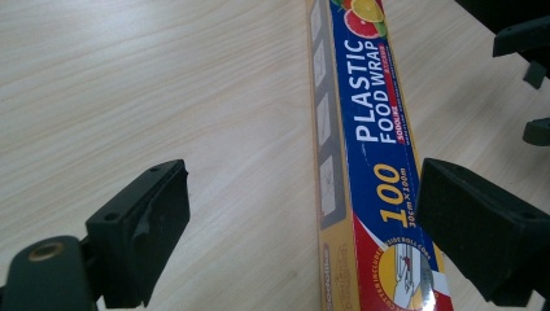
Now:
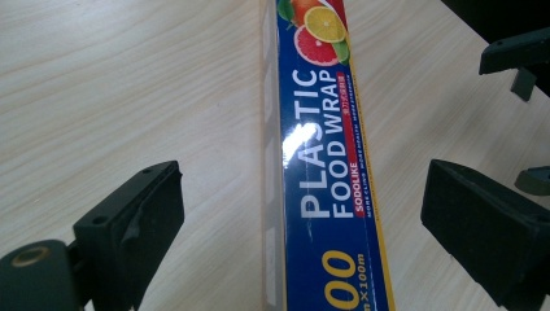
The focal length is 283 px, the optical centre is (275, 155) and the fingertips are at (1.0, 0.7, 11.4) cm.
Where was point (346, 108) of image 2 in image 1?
[387, 68]
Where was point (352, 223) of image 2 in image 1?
[395, 147]
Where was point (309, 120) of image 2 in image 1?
[359, 75]
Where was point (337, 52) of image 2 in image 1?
[378, 29]
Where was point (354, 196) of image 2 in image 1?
[396, 129]
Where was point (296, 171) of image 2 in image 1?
[350, 110]
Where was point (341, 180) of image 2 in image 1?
[386, 117]
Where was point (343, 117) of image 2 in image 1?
[384, 74]
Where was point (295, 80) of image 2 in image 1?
[346, 47]
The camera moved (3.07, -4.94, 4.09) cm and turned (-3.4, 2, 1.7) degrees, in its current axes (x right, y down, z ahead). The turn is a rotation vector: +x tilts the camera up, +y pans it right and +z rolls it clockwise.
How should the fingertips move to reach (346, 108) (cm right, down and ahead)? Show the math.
In image 1: (387, 68)
Lens distortion: small
With the camera's turn undone = (387, 68) rotated by (3.4, -2, -1.7) degrees = (375, 47)
Shift in y = 47 - 108 = -61 px
Pixels from centre = 47 - 155 = -108 px
Depth = (focal length * move down - pixels from centre * move ahead) / shift = (283 * (-4.94) - (-108) * 4.09) / (-61) = (-1398.02 - (-441.72)) / (-61) = -956.3 / (-61) = 15.7 cm
Right of the camera = (x - centre x) * depth / focal length = (346 - 275) * 15.7 / 283 = 3.9 cm
Down from the camera = (y - centre y) * depth / focal length = (108 - 155) * 15.7 / 283 = -2.6 cm
From the fingertips = (right, down, depth) - fingertips = (3.9, -2.6, 15.7) - (1.0, 0.7, 11.4) = (2.9, -3.3, 4.3) cm
Between the fingers? no
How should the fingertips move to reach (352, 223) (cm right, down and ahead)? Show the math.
In image 1: (395, 147)
Lens distortion: small
With the camera's turn undone = (395, 147) rotated by (3.4, -2, -1.7) degrees = (383, 127)
Shift in y = 127 - 223 = -96 px
Pixels from centre = 127 - 155 = -28 px
Depth = (focal length * move down - pixels from centre * move ahead) / shift = (283 * (-4.94) - (-28) * 4.09) / (-96) = (-1398.02 - (-114.52)) / (-96) = -1283.5 / (-96) = 13.4 cm
Right of the camera = (x - centre x) * depth / focal length = (352 - 275) * 13.4 / 283 = 3.6 cm
Down from the camera = (y - centre y) * depth / focal length = (223 - 155) * 13.4 / 283 = 3.2 cm
From the fingertips = (right, down, depth) - fingertips = (3.6, 3.2, 13.4) - (1.0, 0.7, 11.4) = (2.6, 2.5, 2.0) cm
Between the fingers? no
